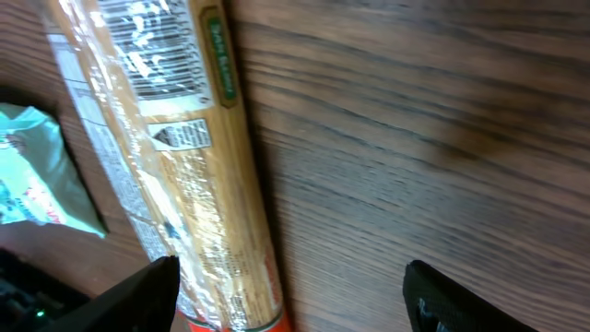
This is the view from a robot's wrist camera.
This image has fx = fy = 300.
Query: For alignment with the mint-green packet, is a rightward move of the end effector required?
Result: No.
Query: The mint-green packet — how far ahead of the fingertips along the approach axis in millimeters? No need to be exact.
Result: About 101 mm.
